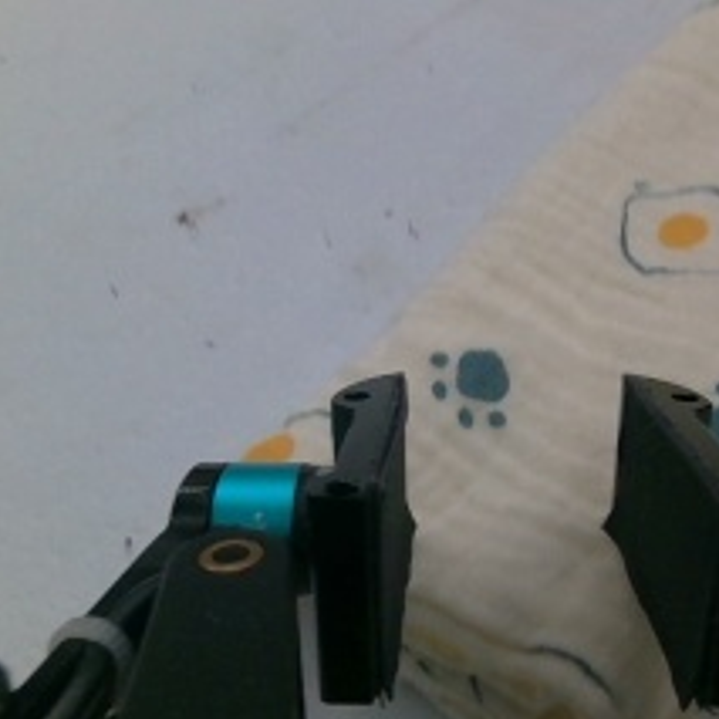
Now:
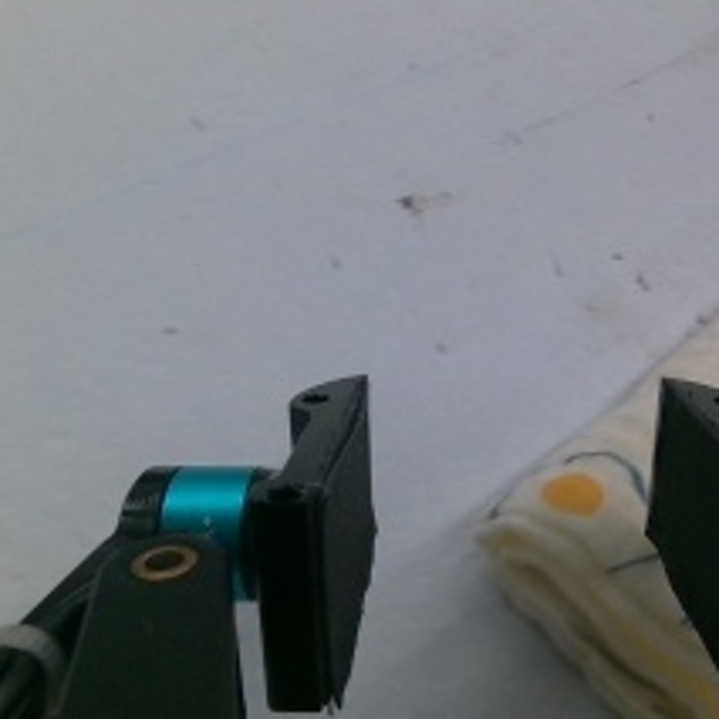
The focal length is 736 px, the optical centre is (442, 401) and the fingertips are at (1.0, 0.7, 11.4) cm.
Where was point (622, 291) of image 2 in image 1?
[391, 246]
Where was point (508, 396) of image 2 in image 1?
[274, 373]
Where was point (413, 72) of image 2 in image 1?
[193, 94]
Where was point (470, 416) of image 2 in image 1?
[238, 400]
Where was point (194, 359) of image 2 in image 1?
out of view
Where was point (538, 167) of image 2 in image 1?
[312, 149]
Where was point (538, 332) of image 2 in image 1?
[305, 306]
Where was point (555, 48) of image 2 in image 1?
[333, 31]
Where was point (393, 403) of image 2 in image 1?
[164, 405]
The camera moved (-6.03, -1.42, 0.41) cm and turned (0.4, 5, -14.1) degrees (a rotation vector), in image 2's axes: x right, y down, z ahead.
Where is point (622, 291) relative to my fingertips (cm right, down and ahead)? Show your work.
In image 1: (391, 246)
Lens distortion: small
With the camera's turn undone = (391, 246) rotated by (-0.4, -5, 14.1) degrees = (366, 234)
Parallax in x = 366 - 622 = -256 px
Pixels from centre = 366 - 442 = -76 px
Depth = (focal length × move right - pixels from centre × move ahead) / parallax = (736 × (-6.03) - (-76) × 0.41) / (-256) = (-4438.08 - (-31.16)) / (-256) = -4406.92 / (-256) = 17.2 cm
Right of the camera = (x - centre x) × depth / focal length = (622 - 442) × 17.2 / 736 = 4.2 cm
Down from the camera = (y - centre y) × depth / focal length = (291 - 401) × 17.2 / 736 = -2.6 cm
Offset = (right, down, depth) - fingertips = (4.2, -2.6, 17.2) - (1.0, 0.7, 11.4) = (3.2, -3.3, 5.8) cm
Would closing now pinch that exact spot? no
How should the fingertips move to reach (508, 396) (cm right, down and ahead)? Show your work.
In image 1: (274, 373)
Lens distortion: small
With the camera's turn undone = (274, 373) rotated by (-0.4, -5, 14.1) degrees = (217, 328)
Parallax in x = 217 - 508 = -291 px
Pixels from centre = 217 - 442 = -225 px
Depth = (focal length × move right - pixels from centre × move ahead) / parallax = (736 × (-6.03) - (-225) × 0.41) / (-291) = (-4438.08 - (-92.25)) / (-291) = -4345.83 / (-291) = 14.9 cm
Right of the camera = (x - centre x) × depth / focal length = (508 - 442) × 14.9 / 736 = 1.3 cm
Down from the camera = (y - centre y) × depth / focal length = (396 - 401) × 14.9 / 736 = -0.1 cm
Offset = (right, down, depth) - fingertips = (1.3, -0.1, 14.9) - (1.0, 0.7, 11.4) = (0.3, -0.8, 3.5) cm
Would closing now pinch that exact spot? no
